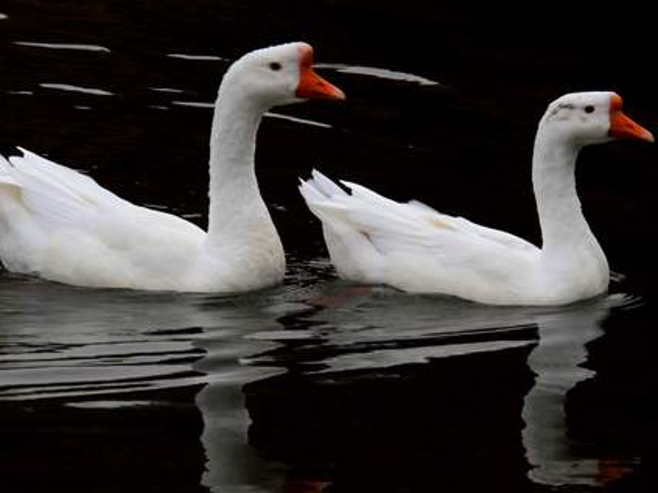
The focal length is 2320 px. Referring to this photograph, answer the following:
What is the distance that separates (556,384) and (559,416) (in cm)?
51

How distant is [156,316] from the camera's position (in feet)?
36.8

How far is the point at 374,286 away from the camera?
39.8ft

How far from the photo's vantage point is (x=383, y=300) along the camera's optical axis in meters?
11.8

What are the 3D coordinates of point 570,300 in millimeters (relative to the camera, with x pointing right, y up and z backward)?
(1219, -275, -11807)

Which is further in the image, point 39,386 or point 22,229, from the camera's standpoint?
point 22,229

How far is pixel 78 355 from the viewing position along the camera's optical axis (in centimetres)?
1033

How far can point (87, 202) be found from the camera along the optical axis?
1204 centimetres

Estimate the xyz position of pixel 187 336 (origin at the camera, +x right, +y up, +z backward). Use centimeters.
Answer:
(-66, -42, -1086)

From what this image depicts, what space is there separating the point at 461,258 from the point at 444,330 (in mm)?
722

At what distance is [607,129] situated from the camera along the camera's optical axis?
11872 millimetres

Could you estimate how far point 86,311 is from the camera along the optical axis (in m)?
11.3

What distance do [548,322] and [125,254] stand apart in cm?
215

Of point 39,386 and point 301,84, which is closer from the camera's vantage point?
point 39,386

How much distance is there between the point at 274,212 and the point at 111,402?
4.29 m

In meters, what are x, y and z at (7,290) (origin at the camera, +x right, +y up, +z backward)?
(-1.64, -0.22, -11.78)

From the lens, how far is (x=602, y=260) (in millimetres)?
12015

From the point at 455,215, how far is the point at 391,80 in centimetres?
338

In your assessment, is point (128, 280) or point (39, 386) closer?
point (39, 386)

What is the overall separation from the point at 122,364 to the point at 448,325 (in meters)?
1.88

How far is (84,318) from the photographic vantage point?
11.1m
